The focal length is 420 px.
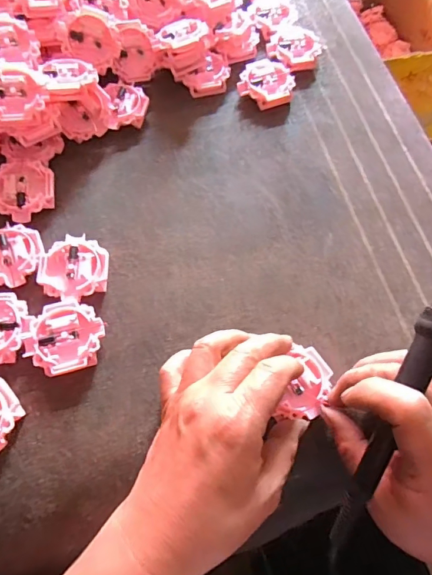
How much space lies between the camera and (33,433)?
11.41 inches

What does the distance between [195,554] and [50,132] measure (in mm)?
334

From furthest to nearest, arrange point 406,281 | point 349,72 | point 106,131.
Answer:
point 349,72 → point 106,131 → point 406,281

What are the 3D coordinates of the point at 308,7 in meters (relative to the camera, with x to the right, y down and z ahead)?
(0.106, -0.322, 0.478)

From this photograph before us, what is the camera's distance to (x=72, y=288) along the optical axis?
1.048 feet

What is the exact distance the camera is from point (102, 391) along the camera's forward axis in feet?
0.989

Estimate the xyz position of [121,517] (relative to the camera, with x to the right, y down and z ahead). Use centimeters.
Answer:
(-5.2, 12.7, 23.5)

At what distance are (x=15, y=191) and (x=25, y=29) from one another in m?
0.148

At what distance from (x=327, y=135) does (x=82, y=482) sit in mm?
356

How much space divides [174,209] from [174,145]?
2.84 inches

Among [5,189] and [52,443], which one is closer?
[52,443]

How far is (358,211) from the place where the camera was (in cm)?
36.4

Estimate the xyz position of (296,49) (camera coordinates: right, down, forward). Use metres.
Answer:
(0.084, -0.247, 0.432)

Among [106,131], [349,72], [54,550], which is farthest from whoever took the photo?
[349,72]

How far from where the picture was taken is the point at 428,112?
822mm

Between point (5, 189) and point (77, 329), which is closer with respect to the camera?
point (77, 329)

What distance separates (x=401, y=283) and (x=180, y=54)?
0.289 m

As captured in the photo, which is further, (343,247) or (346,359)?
(343,247)

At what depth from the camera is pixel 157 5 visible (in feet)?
1.373

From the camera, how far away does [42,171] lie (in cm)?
36.1

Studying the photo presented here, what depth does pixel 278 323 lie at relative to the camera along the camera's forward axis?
32.4cm

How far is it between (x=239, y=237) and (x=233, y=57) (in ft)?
0.696

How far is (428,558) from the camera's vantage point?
0.245m
